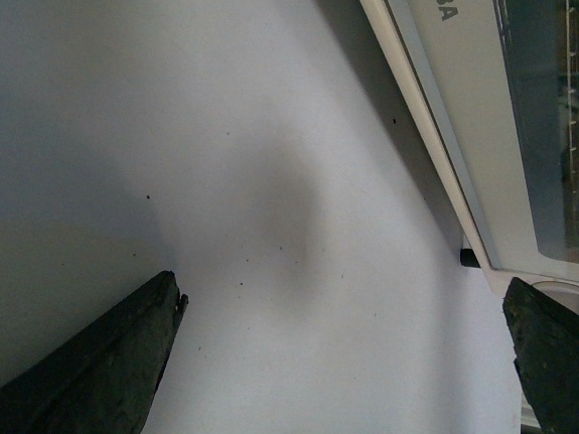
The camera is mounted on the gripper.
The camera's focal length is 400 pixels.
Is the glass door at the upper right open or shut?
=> It looks shut.
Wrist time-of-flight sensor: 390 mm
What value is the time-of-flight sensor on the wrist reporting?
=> It is reporting 390 mm.
Is it point [108, 330] or the oven at [460, 117] that's farther from the camera?
=> The oven at [460, 117]
Which is farther out, point [272, 80] or point [349, 382]?
=> Point [349, 382]
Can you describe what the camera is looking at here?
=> The view is mostly a plain, pale surface with small dark specks scattered over it. A light-coloured appliance with a dark glass front, which looks like a toaster oven, stands at the upper right. Two dark gripper fingers poke in from the lower corners.
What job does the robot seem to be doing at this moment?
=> Unclear, possibly approaching the appliance
